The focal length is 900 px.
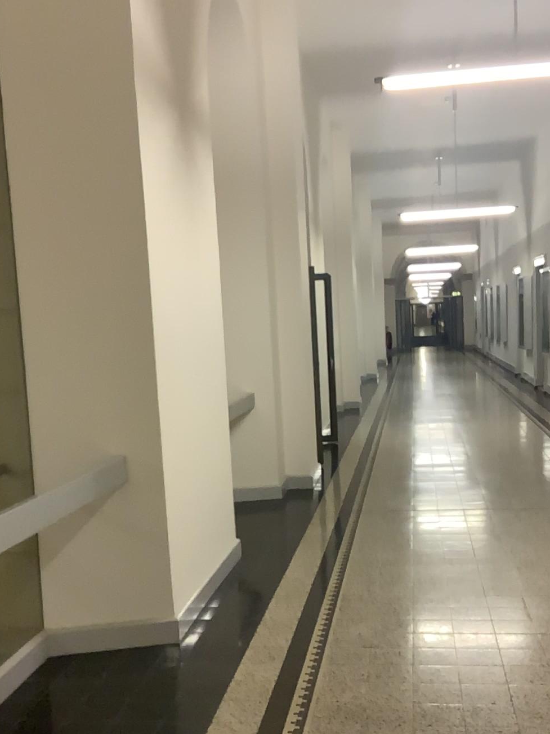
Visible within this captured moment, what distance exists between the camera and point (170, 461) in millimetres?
4703

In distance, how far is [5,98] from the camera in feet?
14.1

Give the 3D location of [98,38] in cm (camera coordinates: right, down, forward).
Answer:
(-83, -154, 432)

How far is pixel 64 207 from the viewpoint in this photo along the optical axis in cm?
434

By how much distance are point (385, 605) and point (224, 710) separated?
1.40 meters

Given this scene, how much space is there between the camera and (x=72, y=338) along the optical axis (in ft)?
14.4

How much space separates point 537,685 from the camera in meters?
3.69

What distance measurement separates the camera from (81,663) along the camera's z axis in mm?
4162

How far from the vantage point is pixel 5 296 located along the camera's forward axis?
14.4 ft

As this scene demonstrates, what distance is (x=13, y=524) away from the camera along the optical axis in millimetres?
3411

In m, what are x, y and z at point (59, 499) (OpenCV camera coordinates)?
(-0.87, 0.54, 3.65)

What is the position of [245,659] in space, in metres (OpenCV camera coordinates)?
(-0.13, 1.36, 4.14)

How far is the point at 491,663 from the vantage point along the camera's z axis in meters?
3.93
